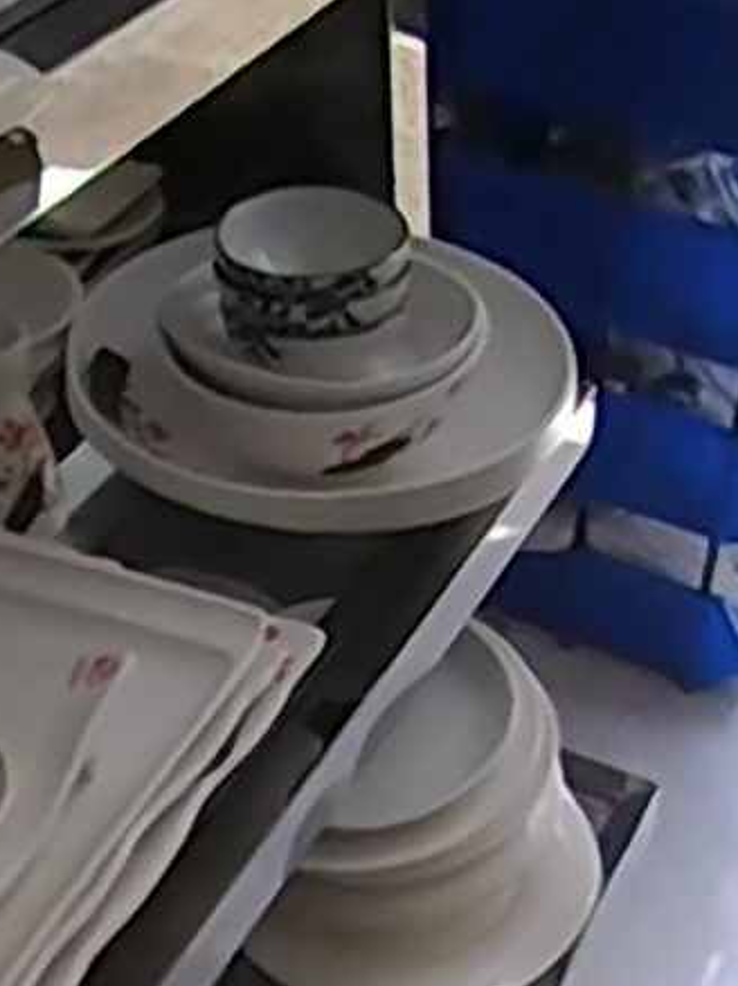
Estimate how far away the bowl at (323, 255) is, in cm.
93.7
